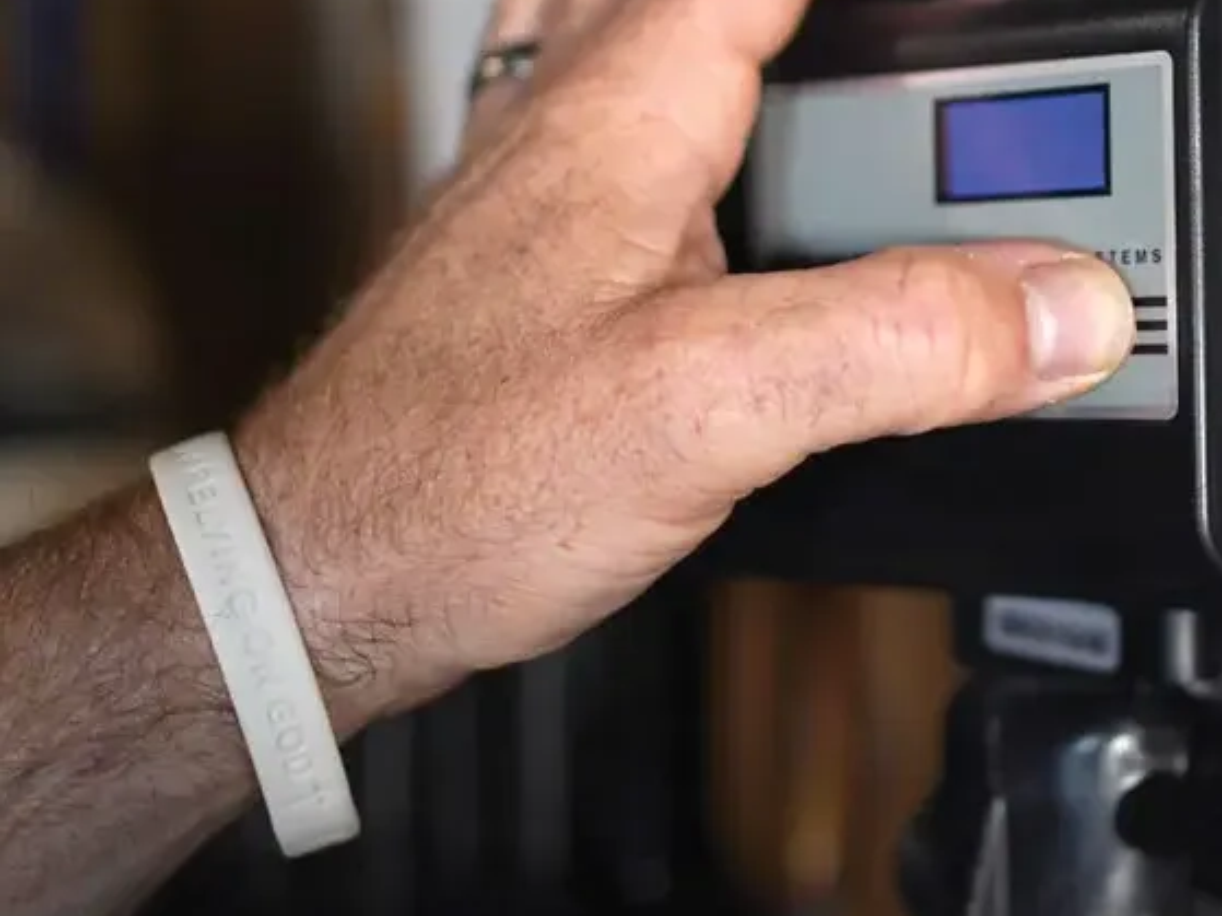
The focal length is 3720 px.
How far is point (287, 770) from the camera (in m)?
0.692
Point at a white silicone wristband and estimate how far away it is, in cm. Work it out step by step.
Position in the image: (256, 646)
Opposite edges: (186, 444), (326, 847)
Size in pixels = √((326 - 186)² + (847 - 444)²) = 427 px
Real size ≈ 7.9 cm
Depth = focal length · real size / size in pixels = 3720 · 7.9 / 427 = 68.8 cm
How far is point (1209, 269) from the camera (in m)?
0.636
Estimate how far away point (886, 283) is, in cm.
64.7
